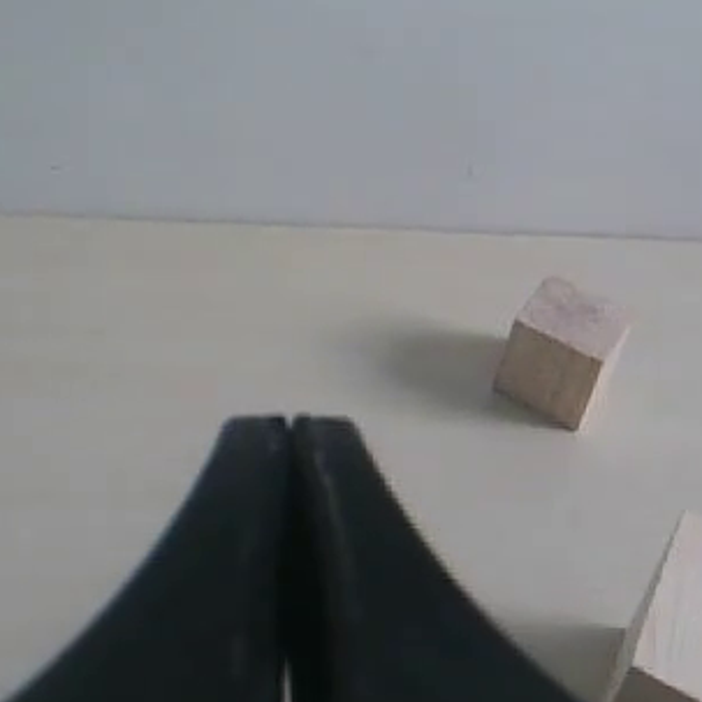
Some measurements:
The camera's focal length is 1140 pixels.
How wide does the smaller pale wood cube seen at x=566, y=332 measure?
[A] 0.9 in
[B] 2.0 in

[B] 2.0 in

